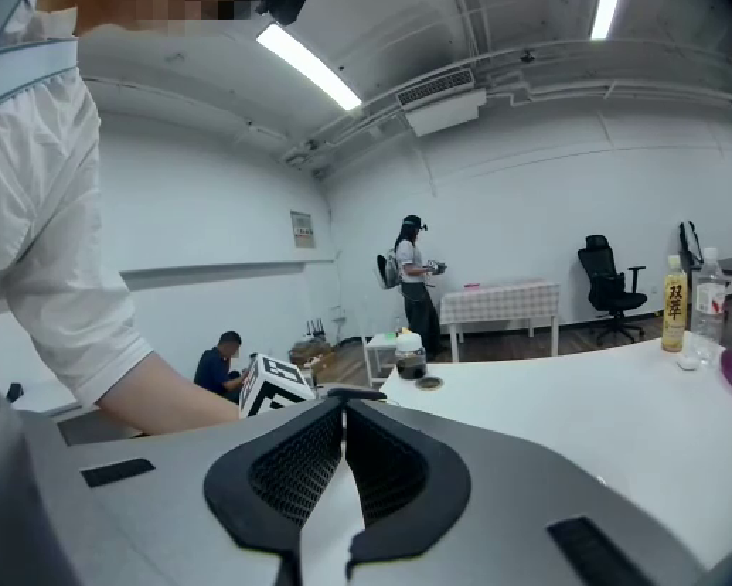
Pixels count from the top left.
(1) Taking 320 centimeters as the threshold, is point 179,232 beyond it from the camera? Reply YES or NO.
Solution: NO
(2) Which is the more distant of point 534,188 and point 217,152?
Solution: Point 534,188
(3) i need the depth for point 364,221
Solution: 326 centimeters
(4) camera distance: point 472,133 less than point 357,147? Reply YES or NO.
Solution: YES
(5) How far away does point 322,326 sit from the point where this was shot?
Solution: 315 centimeters
